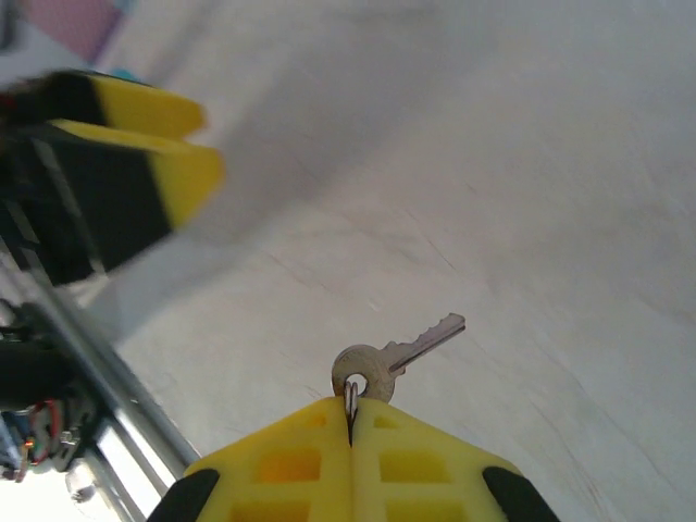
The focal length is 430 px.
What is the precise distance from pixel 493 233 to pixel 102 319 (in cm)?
36.0

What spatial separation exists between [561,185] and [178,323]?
299 millimetres

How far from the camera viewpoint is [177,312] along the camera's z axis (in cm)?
35.8

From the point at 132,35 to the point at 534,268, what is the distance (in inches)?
21.49

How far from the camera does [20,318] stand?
18.21 inches

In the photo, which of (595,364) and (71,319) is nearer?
(595,364)

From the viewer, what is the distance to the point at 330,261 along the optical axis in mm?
299

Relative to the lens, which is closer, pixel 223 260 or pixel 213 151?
pixel 213 151

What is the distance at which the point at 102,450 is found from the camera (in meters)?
0.357

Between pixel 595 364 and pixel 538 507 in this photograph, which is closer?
pixel 538 507

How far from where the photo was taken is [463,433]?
0.230m

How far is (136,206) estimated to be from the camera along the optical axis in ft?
0.550

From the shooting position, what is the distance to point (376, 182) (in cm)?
29.8

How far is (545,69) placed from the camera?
261 mm

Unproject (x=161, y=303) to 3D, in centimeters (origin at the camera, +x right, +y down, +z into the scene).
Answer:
(-15.8, 3.6, 37.1)

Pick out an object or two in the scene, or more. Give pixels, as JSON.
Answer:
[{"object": "silvery key", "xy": [399, 352]}]

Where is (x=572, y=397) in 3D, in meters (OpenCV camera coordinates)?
(0.114, 0.067, 0.210)

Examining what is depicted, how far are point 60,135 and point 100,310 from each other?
0.301 meters
